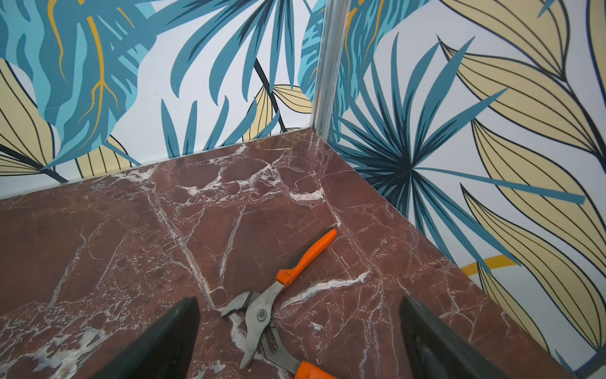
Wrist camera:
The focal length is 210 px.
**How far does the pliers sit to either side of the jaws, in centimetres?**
left: 4.9 centimeters

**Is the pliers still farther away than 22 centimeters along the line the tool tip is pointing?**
no

